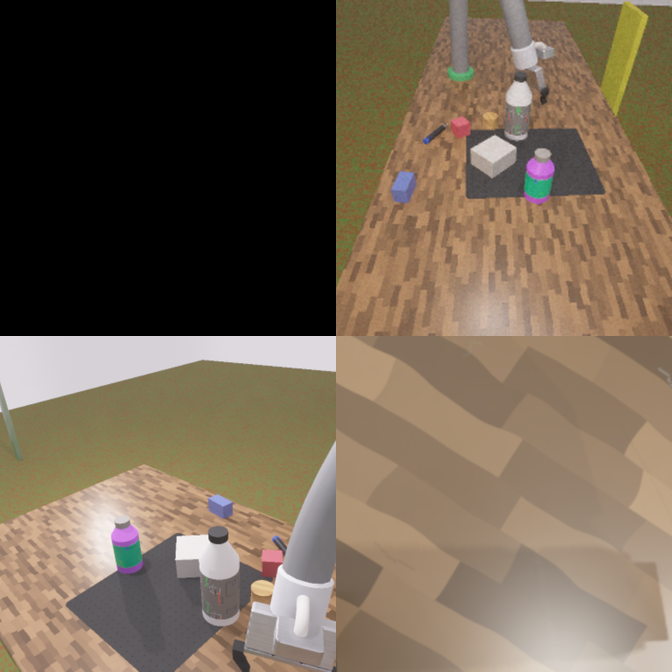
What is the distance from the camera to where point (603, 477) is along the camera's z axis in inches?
5.39

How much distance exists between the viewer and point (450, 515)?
0.13 meters

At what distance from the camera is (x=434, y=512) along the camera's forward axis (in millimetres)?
133

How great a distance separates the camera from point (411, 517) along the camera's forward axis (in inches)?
5.24

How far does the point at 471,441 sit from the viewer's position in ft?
0.44

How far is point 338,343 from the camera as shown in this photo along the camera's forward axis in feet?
0.43

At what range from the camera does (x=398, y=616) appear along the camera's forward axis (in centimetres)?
13.2

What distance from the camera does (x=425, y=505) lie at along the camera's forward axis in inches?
5.25

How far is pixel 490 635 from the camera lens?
0.13 meters
